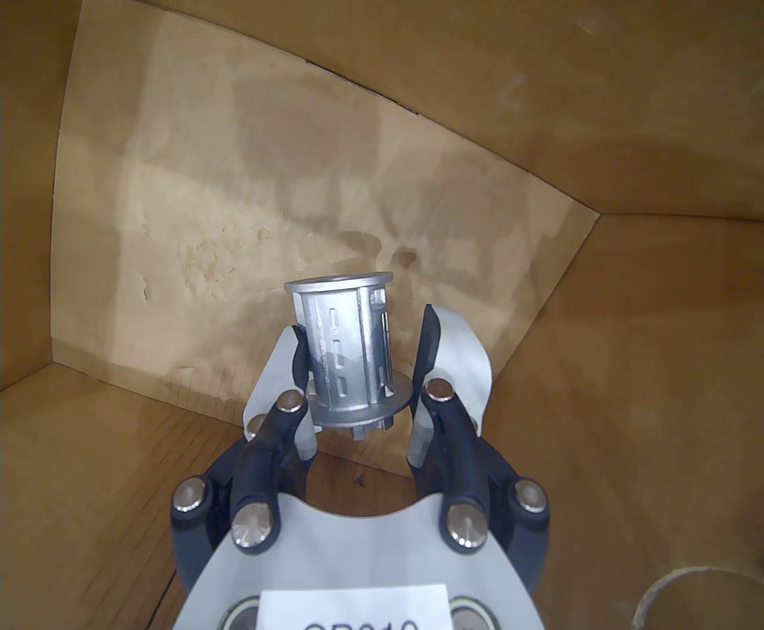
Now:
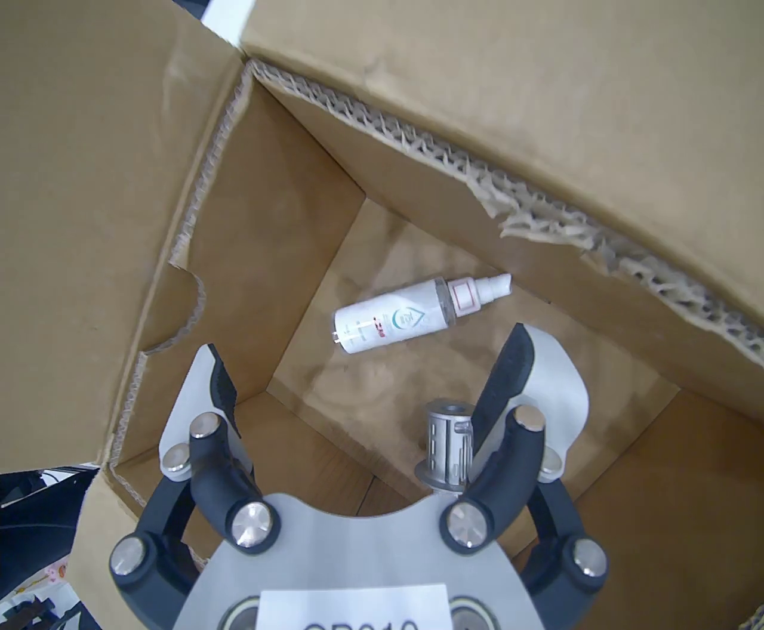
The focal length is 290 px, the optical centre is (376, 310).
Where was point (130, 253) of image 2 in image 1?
out of view
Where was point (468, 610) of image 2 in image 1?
on the gripper
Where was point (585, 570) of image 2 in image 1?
on the gripper
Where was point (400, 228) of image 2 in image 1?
[158, 32]
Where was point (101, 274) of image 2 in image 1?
out of view
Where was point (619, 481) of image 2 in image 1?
[537, 349]
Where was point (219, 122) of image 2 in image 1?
out of view
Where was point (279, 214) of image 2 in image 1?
out of view
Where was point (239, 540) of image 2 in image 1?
on the gripper
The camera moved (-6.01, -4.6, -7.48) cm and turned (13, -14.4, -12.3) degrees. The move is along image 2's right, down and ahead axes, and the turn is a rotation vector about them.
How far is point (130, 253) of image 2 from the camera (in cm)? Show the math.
Same point in image 1: out of view, so can't triangulate
Estimated depth ≈ 11.3 cm
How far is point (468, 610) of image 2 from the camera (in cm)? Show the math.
Same point in image 1: it moves with the camera, so can't triangulate
Estimated depth ≈ 4.8 cm
